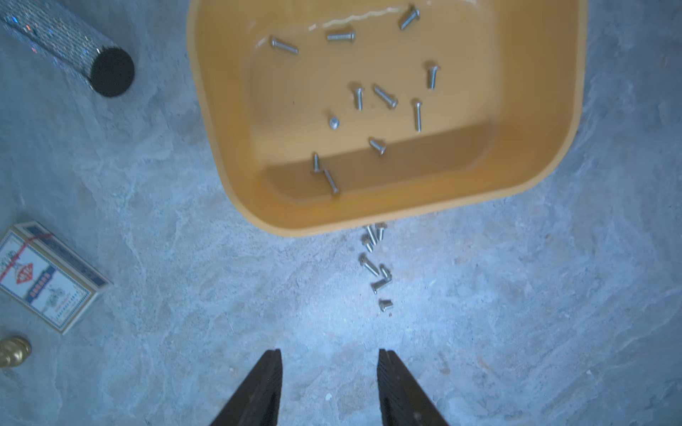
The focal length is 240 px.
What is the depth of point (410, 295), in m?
0.246
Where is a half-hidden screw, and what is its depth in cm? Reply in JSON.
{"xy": [275, 43], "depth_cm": 19.3}
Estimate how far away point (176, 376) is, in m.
0.258
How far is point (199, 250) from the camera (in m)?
0.231
